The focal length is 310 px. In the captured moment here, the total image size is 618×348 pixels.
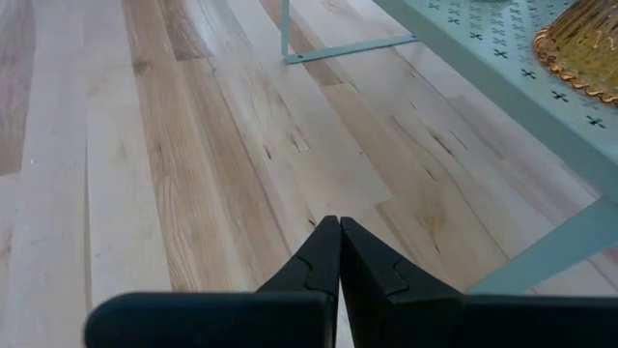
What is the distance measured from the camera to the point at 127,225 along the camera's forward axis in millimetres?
213

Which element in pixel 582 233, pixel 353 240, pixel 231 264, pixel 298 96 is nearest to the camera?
pixel 353 240

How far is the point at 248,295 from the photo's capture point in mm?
37

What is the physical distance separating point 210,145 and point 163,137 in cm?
4.0

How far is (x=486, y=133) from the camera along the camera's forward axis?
0.312 metres

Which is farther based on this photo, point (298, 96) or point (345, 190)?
point (298, 96)

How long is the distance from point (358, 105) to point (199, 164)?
6.47 inches

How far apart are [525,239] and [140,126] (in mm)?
325

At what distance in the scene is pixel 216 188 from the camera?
0.239 meters

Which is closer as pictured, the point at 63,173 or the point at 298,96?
the point at 63,173

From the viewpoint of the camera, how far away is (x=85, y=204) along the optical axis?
0.219m

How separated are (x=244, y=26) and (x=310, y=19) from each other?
3.51 inches

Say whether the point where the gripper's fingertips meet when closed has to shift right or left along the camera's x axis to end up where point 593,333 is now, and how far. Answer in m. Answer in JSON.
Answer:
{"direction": "right", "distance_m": 0.023}

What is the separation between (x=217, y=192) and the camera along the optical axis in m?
0.237

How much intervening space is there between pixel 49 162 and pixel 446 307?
292 mm

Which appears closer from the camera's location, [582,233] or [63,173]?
[582,233]

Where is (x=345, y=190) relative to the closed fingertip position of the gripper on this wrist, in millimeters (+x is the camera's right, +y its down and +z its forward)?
(18, -7, 141)

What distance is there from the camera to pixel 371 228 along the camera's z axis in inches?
9.13

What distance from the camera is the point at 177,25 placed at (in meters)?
0.374

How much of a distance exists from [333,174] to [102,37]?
0.301 metres

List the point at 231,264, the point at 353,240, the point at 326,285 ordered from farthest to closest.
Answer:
1. the point at 231,264
2. the point at 353,240
3. the point at 326,285

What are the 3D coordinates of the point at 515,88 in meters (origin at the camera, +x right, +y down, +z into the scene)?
(0.084, -0.036, 0.128)

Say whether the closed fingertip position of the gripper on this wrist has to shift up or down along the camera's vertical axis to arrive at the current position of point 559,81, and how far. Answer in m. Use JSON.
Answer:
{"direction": "up", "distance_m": 0.058}

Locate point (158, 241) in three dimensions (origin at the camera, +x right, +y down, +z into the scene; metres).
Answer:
(-0.100, 0.043, 0.208)

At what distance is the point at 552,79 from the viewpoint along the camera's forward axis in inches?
5.19

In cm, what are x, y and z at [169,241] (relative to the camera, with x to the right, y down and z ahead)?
(-9.3, 4.3, 20.9)

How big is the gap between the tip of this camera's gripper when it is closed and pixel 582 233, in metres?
0.093
